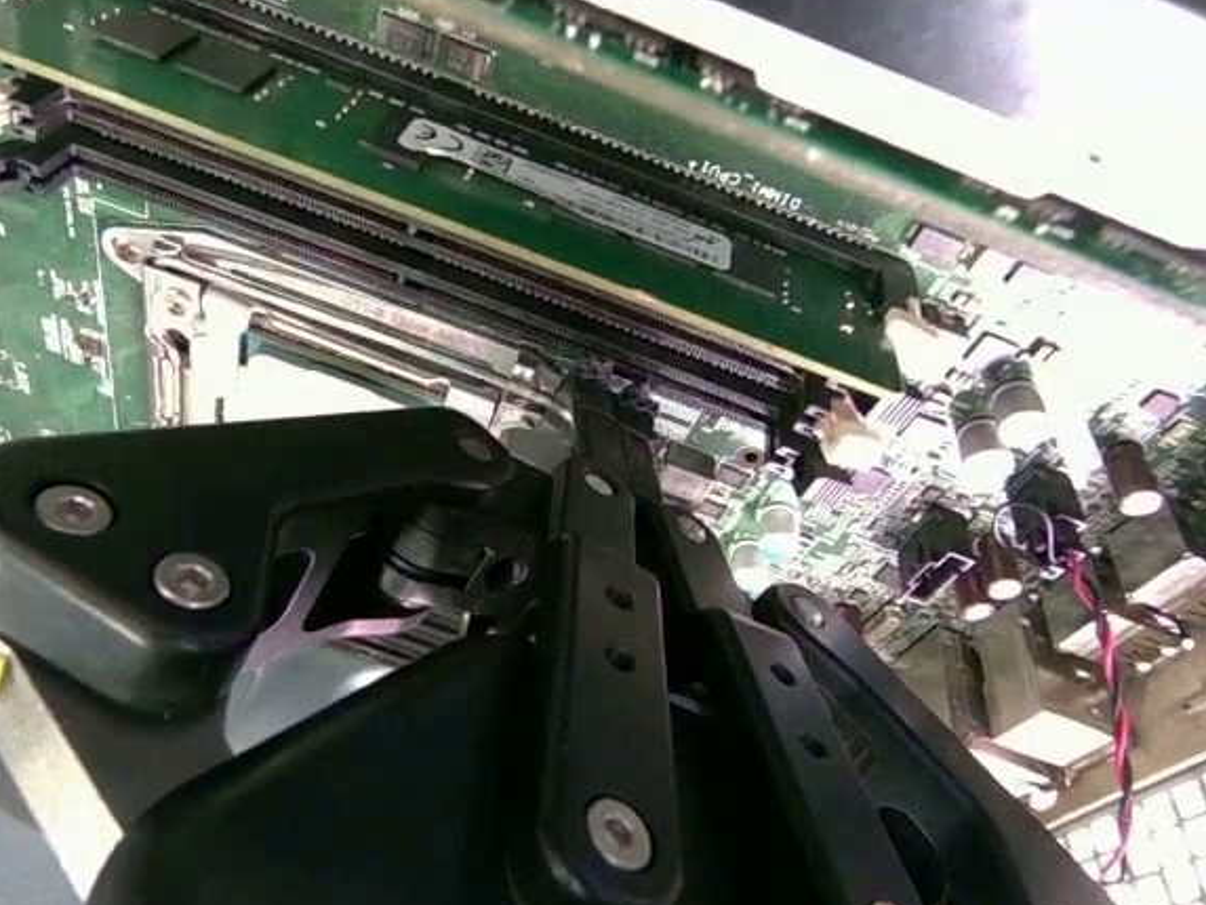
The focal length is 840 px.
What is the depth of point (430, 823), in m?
0.06
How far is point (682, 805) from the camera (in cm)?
7.7
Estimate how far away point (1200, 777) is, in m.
0.14
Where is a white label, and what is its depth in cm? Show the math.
Location: (579, 196)
Opposite edges: (405, 129), (731, 256)
Size in the image = sqrt((731 - 405)^2 + (256 - 129)^2) = 350 px
True size: about 4.7 cm
Distance from the camera = focal length * true size / size in the image = 840 * 4.7 / 350 = 11.3 cm
